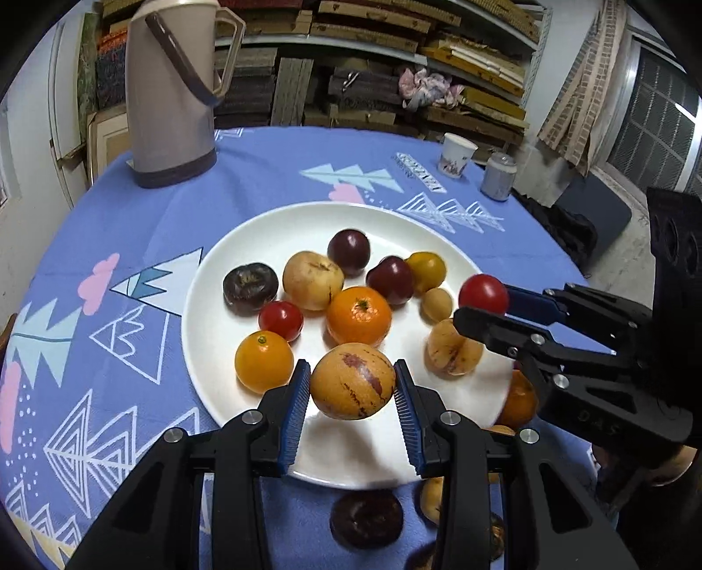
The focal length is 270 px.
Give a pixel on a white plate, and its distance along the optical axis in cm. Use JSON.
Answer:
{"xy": [211, 333], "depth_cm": 16.9}

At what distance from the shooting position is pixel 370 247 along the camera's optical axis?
0.23 meters

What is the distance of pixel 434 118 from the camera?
1.11m

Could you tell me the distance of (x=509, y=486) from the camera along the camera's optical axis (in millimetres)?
55

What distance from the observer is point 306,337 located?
198mm

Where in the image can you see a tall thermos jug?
[173, 92]

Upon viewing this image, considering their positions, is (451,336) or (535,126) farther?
(535,126)

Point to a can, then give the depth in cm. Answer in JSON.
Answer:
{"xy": [498, 176], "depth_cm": 43.4}

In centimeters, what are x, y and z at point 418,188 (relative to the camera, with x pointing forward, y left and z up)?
(42.1, -11.2, 18.6)

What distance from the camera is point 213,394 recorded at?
0.13 metres

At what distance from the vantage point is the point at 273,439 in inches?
2.80

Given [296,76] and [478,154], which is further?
[478,154]

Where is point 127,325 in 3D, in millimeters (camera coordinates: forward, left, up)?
(175, 196, -24)

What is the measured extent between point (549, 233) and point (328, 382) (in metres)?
1.25

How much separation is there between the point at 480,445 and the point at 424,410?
0.03 m

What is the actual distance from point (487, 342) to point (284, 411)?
0.10 metres

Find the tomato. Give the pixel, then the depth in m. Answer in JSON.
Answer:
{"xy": [484, 293], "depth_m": 0.133}

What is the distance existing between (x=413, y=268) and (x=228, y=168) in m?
0.35

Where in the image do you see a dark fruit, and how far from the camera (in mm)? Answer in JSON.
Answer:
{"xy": [367, 518], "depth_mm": 112}

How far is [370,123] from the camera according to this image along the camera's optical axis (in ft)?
3.91

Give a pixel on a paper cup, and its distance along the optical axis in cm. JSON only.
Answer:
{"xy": [456, 156], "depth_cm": 46.1}

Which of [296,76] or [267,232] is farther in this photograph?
[296,76]

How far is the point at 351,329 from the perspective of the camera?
0.17 meters
